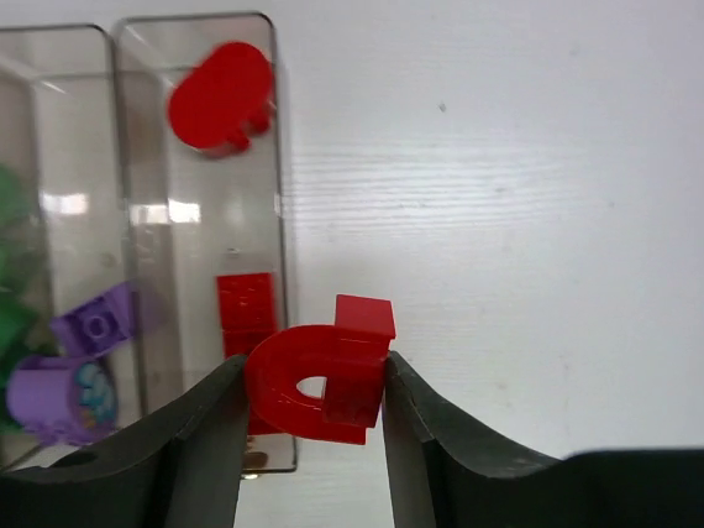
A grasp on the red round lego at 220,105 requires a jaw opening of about 6.1cm.
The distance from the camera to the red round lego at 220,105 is 25.8cm.
